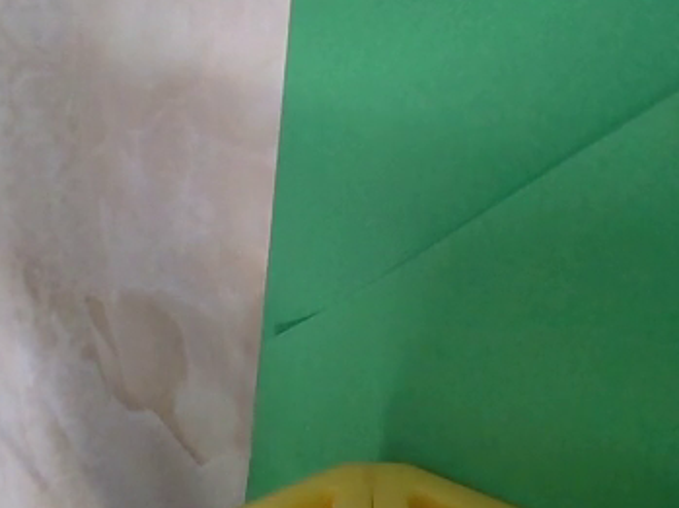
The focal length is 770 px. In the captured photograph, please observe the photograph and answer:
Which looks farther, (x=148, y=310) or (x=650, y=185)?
(x=148, y=310)

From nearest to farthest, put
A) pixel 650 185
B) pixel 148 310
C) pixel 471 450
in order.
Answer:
pixel 650 185, pixel 471 450, pixel 148 310

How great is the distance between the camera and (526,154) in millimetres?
68

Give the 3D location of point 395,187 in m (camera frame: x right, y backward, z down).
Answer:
(0.006, -0.081, -0.007)

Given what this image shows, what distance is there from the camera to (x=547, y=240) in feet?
0.222

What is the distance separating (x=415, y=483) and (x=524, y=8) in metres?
0.051

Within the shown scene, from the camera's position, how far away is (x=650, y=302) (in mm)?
62

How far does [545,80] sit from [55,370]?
0.484 feet

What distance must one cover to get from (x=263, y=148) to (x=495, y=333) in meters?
0.044

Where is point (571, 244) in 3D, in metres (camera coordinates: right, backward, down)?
(0.020, -0.066, -0.001)

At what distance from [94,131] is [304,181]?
6.5 centimetres

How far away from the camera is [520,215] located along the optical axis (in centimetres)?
6.9

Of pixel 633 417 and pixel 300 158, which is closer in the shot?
pixel 633 417

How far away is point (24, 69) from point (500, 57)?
0.408 feet

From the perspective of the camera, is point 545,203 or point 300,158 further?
point 300,158

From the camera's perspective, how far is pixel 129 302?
144 mm

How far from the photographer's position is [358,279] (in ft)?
0.289

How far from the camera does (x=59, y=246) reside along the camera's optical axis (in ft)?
0.537

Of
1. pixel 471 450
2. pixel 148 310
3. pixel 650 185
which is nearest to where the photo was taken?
pixel 650 185

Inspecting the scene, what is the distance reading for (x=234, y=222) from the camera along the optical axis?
0.112 metres

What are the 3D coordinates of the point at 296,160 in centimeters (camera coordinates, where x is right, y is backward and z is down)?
(-0.5, -9.3, -1.1)

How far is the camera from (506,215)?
0.231 feet
